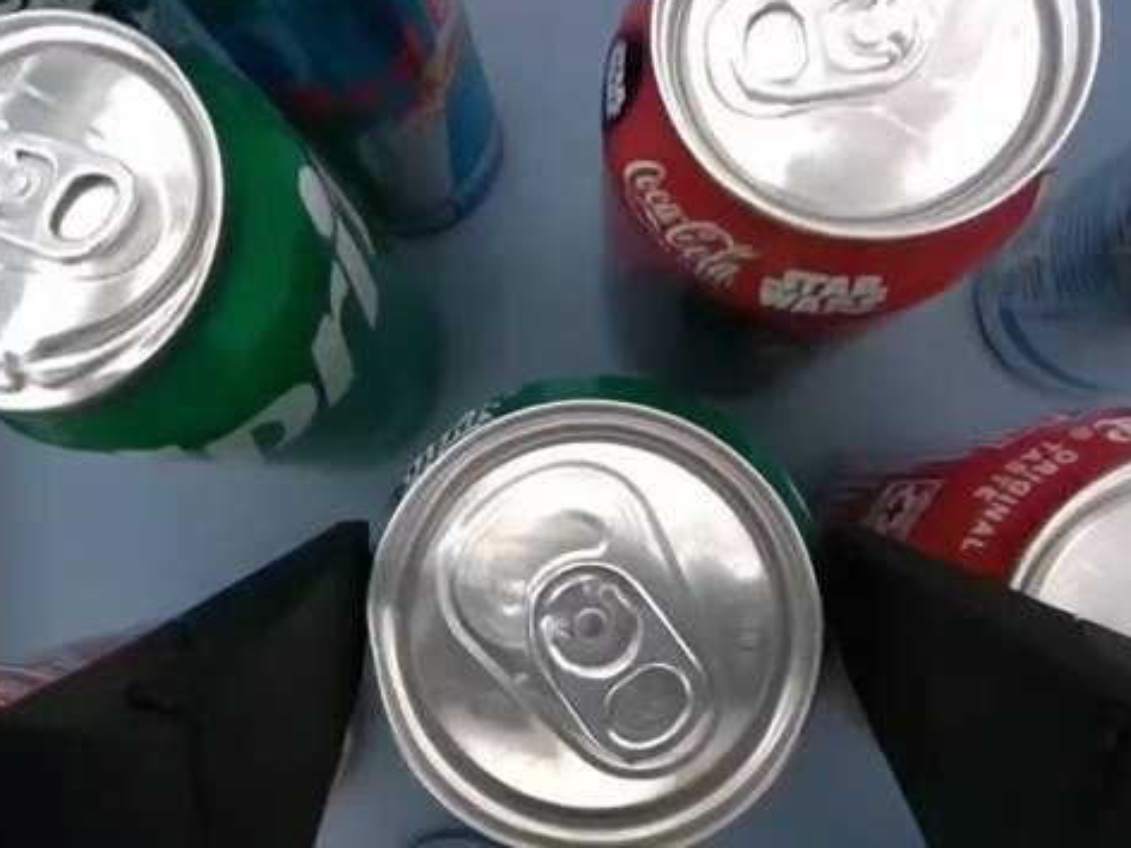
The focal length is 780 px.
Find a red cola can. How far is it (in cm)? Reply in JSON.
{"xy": [839, 120], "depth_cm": 9.1}
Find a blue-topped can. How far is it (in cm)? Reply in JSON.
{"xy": [355, 97], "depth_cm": 14.6}
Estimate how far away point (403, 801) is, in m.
0.201
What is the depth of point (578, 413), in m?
0.092
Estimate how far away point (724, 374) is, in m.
0.204
